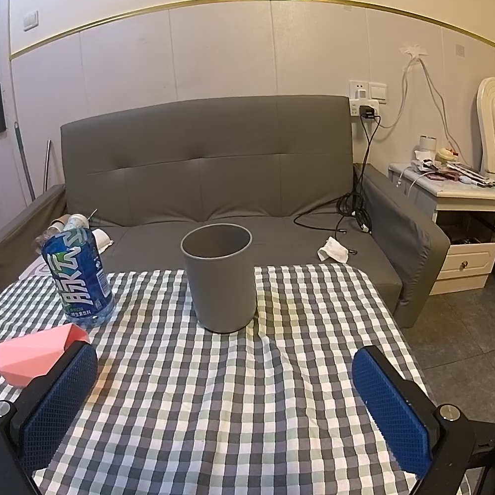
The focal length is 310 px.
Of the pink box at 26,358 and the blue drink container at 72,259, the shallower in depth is the pink box.
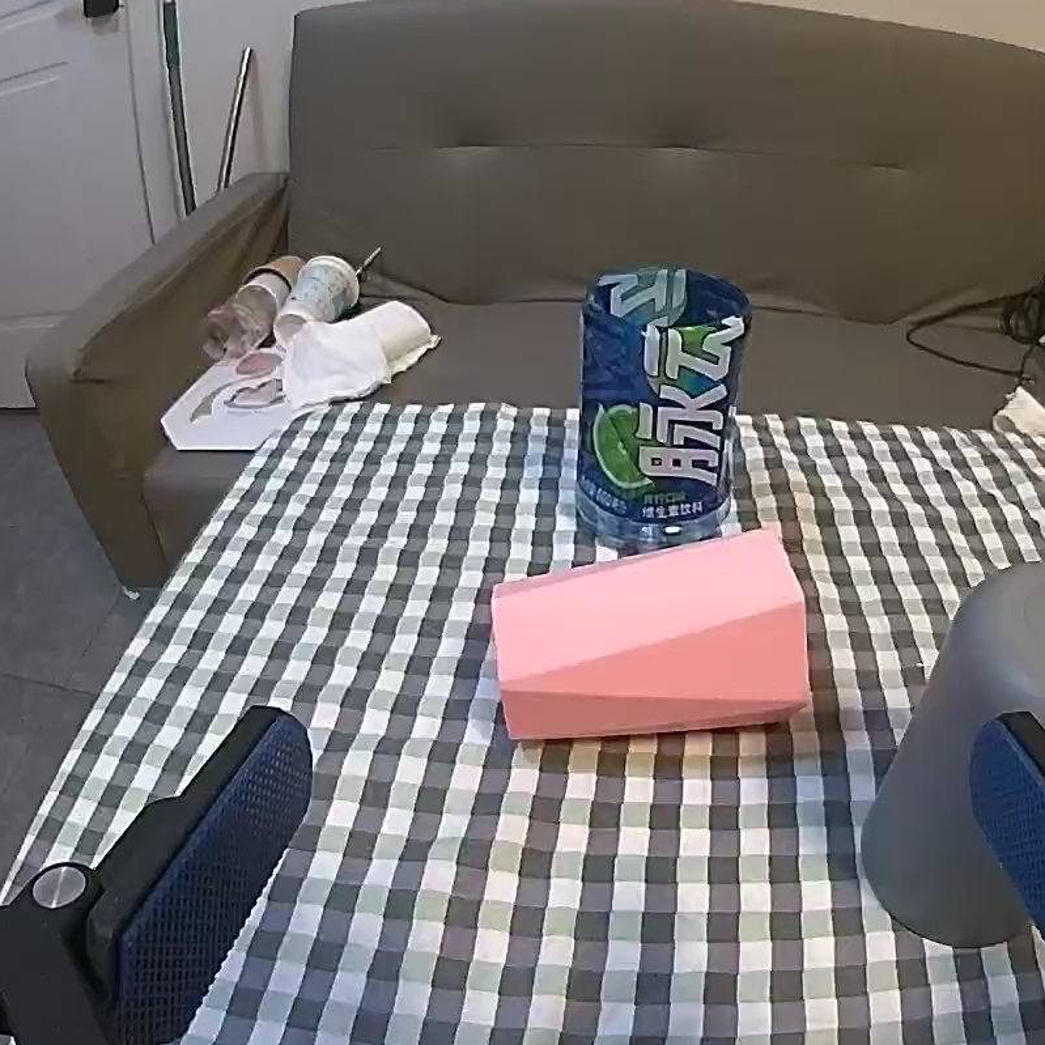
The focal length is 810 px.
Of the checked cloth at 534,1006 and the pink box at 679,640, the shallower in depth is the checked cloth.
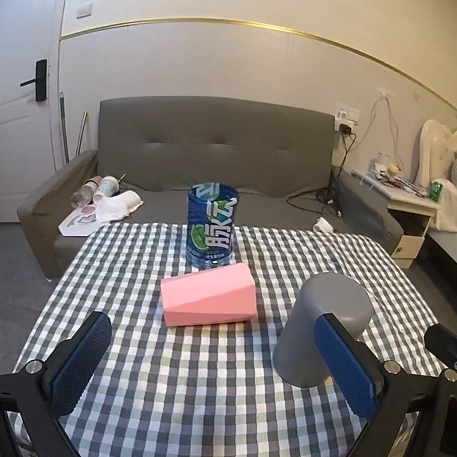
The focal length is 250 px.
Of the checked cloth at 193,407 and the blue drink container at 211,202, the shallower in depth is the checked cloth.
